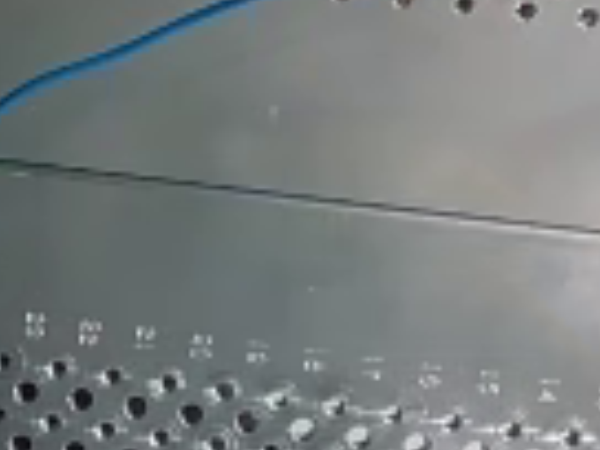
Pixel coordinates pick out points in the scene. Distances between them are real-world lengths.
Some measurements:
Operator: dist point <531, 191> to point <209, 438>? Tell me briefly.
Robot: They're about 138mm apart.
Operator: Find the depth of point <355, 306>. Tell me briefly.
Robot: Point <355, 306> sits about 472mm away.
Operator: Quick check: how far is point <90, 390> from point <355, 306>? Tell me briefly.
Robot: Close to 98mm.
